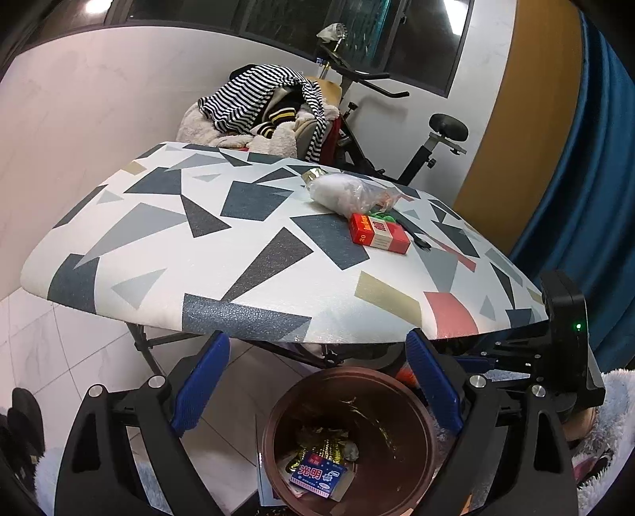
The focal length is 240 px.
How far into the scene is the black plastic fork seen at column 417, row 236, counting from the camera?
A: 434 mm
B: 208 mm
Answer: A
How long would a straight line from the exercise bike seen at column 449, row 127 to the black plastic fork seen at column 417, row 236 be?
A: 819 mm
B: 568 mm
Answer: A
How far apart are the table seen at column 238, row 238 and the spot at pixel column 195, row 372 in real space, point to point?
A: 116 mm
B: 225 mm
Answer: B
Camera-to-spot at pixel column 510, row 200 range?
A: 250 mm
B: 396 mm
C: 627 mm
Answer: C
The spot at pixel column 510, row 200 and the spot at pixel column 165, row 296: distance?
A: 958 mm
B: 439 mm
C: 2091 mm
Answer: A
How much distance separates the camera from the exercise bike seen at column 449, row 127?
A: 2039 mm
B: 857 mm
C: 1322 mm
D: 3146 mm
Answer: B
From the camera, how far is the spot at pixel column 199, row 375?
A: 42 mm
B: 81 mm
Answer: B
